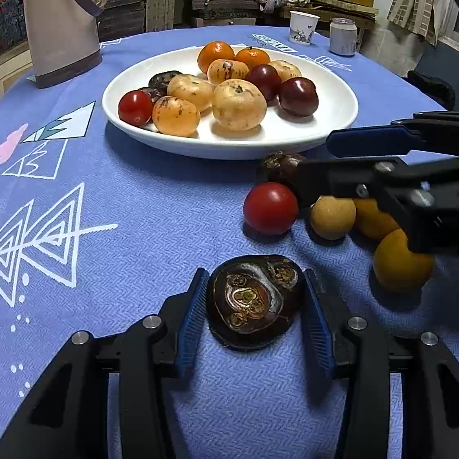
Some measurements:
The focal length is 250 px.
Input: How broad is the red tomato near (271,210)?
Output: approx. 0.030 m
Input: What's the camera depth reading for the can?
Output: approx. 0.436 m
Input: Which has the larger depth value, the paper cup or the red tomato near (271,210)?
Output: the paper cup
